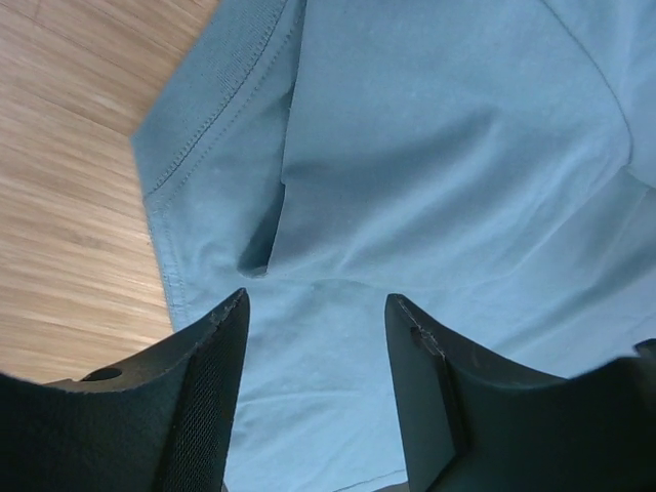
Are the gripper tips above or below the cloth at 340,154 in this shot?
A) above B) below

B

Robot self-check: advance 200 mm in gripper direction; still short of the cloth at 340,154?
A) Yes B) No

B

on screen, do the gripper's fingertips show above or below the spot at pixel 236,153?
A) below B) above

A

